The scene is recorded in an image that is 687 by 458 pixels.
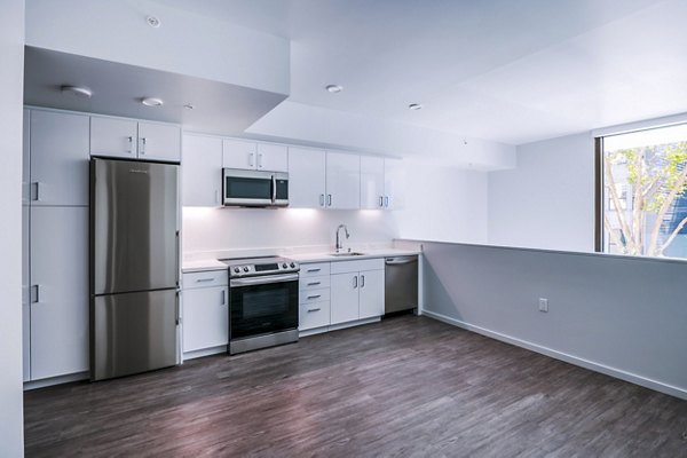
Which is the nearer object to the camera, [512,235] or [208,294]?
[208,294]

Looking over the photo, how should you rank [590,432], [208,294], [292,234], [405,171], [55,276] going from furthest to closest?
[405,171] > [292,234] > [208,294] > [55,276] > [590,432]

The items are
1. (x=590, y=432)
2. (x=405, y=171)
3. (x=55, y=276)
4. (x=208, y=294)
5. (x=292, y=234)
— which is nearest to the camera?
(x=590, y=432)

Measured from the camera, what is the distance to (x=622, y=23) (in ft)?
7.74

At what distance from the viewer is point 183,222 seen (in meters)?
3.99

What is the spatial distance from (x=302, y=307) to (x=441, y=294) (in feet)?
6.37

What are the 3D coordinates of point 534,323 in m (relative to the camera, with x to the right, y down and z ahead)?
(2.02, 1.00, 3.74)

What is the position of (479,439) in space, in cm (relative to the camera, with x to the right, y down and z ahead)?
(87, 135, 226)

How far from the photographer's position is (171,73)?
7.32 feet

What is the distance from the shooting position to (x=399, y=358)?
3.54 m

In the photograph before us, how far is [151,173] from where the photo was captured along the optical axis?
10.6ft

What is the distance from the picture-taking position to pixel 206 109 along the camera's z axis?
9.62 feet

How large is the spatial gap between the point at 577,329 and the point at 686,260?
3.45 ft

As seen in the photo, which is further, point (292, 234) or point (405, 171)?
point (405, 171)

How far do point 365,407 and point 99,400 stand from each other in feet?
6.83

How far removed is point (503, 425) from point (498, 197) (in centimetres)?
500

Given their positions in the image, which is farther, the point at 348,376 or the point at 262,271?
the point at 262,271

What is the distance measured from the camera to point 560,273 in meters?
3.53

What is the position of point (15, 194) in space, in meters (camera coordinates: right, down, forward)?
(-1.25, -0.13, 1.34)

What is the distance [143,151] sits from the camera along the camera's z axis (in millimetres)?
3250

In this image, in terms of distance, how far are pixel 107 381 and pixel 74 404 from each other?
381 millimetres

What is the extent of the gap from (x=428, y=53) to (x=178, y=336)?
11.0ft

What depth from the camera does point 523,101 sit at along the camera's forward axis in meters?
3.92
